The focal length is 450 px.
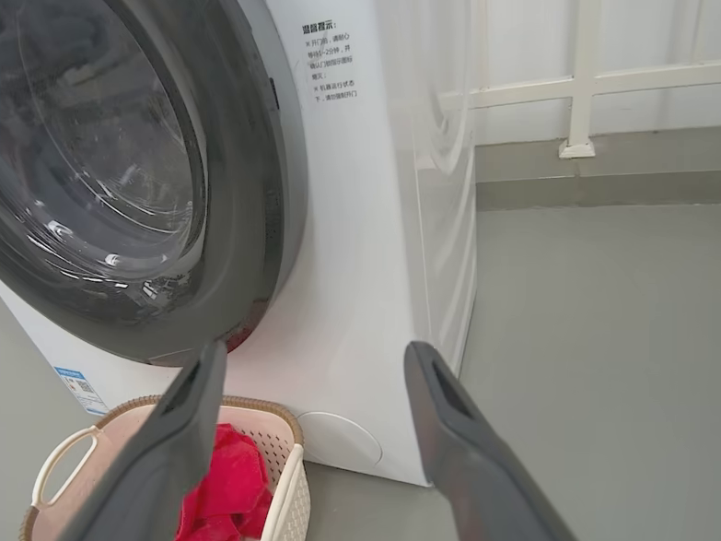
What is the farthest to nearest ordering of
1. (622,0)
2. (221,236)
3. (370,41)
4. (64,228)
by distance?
(622,0), (64,228), (221,236), (370,41)

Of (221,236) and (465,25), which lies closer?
(221,236)

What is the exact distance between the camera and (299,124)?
359 millimetres

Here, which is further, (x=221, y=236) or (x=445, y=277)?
(x=445, y=277)

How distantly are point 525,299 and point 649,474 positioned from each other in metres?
0.393

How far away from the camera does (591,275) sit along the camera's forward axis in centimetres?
95.1

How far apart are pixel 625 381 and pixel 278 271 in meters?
0.584

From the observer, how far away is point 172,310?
0.455 m

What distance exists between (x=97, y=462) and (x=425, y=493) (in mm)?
440

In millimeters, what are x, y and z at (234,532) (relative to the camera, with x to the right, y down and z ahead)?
(-144, 300, 478)

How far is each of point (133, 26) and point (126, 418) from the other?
0.490 m

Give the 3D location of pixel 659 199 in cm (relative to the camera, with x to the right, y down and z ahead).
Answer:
(67.4, -15.7, 113.8)

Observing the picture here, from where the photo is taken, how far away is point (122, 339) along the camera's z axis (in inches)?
19.65

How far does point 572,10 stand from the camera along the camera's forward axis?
1.170 m

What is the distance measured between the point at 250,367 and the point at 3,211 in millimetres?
347

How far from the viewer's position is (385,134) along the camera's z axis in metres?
0.349

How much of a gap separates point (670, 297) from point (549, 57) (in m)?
0.682

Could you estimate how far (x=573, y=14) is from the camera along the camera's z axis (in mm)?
1173

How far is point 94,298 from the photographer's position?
49.8cm

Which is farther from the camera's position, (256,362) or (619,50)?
(619,50)

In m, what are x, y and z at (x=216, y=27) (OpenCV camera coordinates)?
(-0.091, -0.152, 0.290)

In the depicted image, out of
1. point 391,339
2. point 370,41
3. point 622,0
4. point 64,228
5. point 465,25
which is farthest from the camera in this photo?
point 622,0

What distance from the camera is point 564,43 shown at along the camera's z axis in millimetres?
1207
